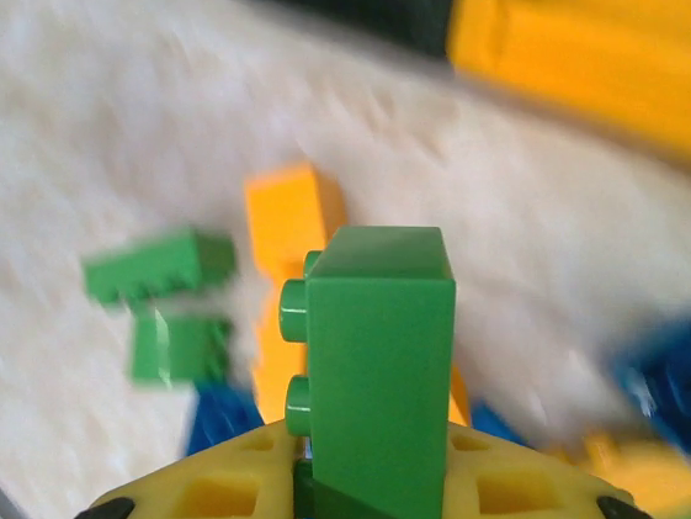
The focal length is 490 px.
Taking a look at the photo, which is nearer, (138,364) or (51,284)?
(138,364)

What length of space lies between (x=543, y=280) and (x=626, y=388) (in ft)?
0.19

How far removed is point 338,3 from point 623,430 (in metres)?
0.20

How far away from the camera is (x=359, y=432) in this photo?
67 mm

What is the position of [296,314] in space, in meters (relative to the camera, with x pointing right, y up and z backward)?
(-0.007, -0.008, -0.067)

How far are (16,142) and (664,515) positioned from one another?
1.200ft

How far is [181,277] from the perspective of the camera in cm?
20.8

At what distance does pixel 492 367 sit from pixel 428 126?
0.10m

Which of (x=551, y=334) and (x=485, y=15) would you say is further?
(x=551, y=334)

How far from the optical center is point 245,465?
0.07 m

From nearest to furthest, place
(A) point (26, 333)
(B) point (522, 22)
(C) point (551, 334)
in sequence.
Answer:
(B) point (522, 22), (C) point (551, 334), (A) point (26, 333)

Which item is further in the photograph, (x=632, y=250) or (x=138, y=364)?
(x=138, y=364)

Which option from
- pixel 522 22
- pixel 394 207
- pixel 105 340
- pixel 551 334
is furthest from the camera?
pixel 105 340

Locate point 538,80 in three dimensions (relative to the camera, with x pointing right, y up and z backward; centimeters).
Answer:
(6.6, 6.1, -16.3)

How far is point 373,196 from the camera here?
0.705 feet

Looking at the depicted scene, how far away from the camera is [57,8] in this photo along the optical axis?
0.30 metres

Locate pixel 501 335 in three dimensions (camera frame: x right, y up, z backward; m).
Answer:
(0.062, -0.030, -0.190)

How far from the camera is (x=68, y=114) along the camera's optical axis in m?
0.28

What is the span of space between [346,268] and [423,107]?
0.17 m

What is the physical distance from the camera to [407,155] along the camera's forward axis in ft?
0.69

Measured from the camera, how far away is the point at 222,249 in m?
0.23

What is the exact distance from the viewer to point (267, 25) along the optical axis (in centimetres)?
24.4

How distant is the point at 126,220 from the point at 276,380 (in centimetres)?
13.6
